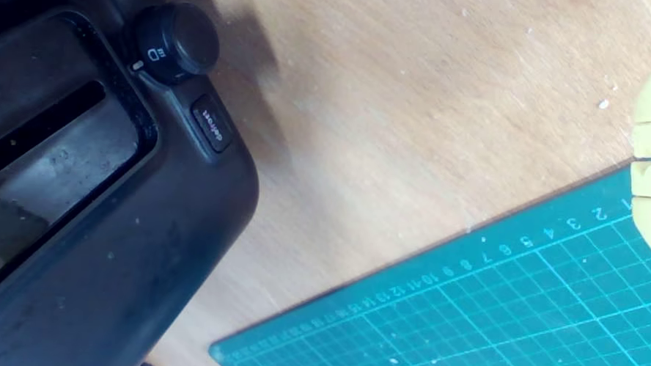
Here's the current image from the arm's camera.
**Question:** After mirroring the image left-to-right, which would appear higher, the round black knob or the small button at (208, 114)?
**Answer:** The round black knob

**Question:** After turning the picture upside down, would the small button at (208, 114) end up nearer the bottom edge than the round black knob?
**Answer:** No

